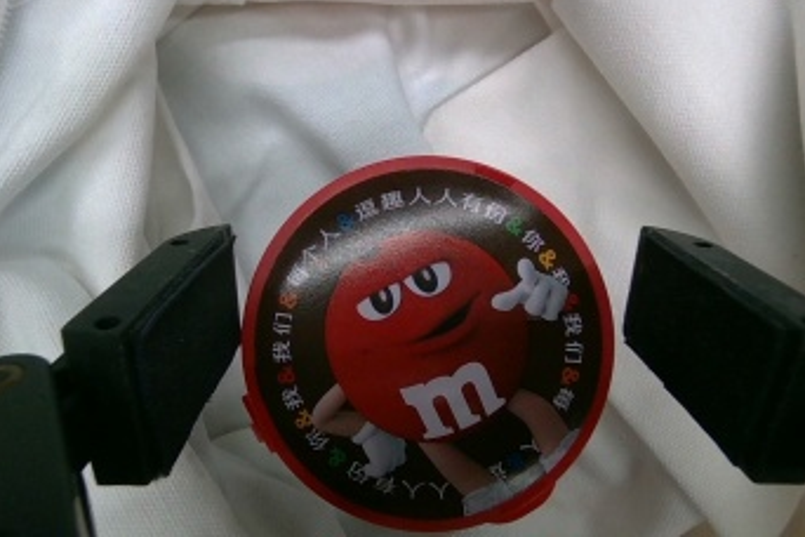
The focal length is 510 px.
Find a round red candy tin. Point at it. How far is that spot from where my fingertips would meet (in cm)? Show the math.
Where the fingertips would meet: at (445, 263), depth ≈ 11.2 cm
Round red candy tin: at (429, 347), depth ≈ 8.5 cm
Ahead = object depth − fingertip depth = 8.5 − 11.2 = -2.7 cm
Right of the fingertips ≈ -0.5 cm
Down from the fingertips ≈ 1.3 cm
Distance = √(ahead² + right² + down²) = √((-2.7)² + (-0.5)² + 1.3²) = 3.0 cm
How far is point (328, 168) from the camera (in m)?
0.164
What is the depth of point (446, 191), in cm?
8.5
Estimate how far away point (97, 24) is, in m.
0.116
